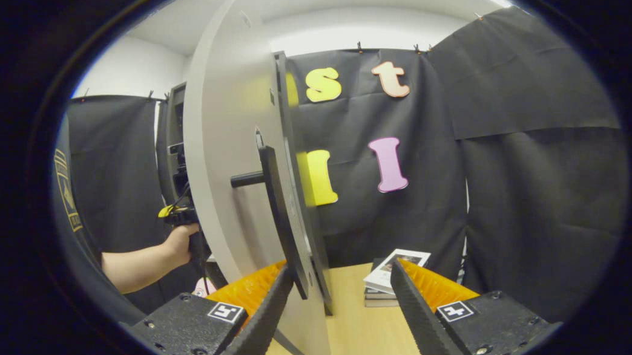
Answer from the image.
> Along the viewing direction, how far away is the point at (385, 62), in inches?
35.2
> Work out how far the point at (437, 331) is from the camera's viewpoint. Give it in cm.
4.7
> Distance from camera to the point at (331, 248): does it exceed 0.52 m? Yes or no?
Yes.
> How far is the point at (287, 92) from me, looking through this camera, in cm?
44.0
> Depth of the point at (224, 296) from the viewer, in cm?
8.5
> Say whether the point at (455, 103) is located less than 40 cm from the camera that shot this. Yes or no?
No.
